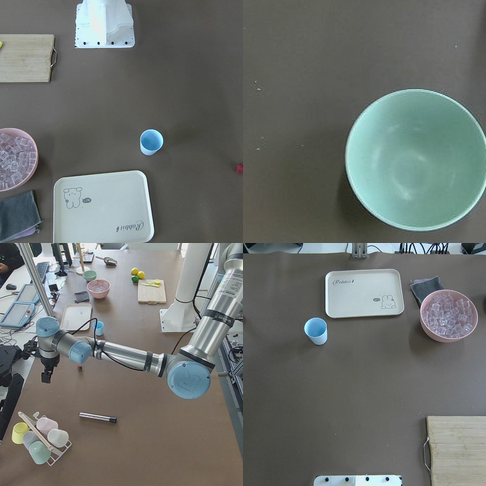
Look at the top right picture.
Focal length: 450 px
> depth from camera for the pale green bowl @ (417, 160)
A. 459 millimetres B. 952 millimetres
A.
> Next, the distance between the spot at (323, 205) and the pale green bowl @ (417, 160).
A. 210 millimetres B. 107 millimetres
B.
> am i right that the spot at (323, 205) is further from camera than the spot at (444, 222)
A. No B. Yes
B.
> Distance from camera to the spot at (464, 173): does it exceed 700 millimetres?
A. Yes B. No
B.
